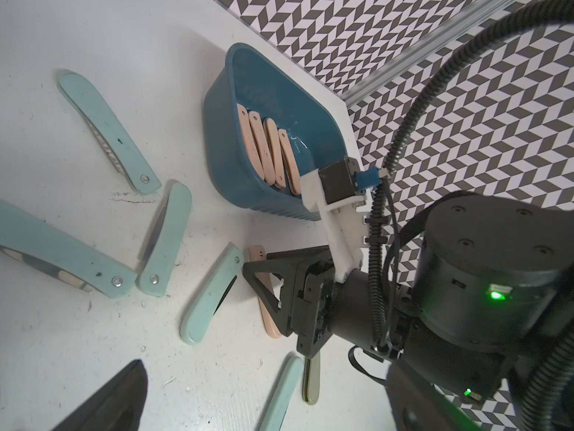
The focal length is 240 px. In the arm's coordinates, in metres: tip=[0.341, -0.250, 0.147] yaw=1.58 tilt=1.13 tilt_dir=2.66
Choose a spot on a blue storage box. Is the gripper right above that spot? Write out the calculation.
Blue storage box: pixel (253, 84)
Spot straight below the gripper: (130, 360)
Offset right in the picture ≈ 0.068 m
Offset up in the picture ≈ 0.288 m
Picture right, in the arm's axes = (cos(yaw), sin(yaw)) = (cos(1.58), sin(1.58)) = (-0.009, 1.000)
Picture up, in the arm's axes = (-sin(yaw), cos(yaw)) = (-1.000, -0.009)
Move = offset right × picture right + offset up × picture up = 0.068 × (-0.009, 1.000) + 0.288 × (-1.000, -0.009) = (-0.289, 0.065) m
New position = tip + move = (0.341, -0.250) + (-0.289, 0.065) = (0.052, -0.185) m
Length of the move = √((-0.289)² + 0.065²) = 0.296 m
Lined up (within 0.02 m)? 0.296 ≥ 0.02, so no
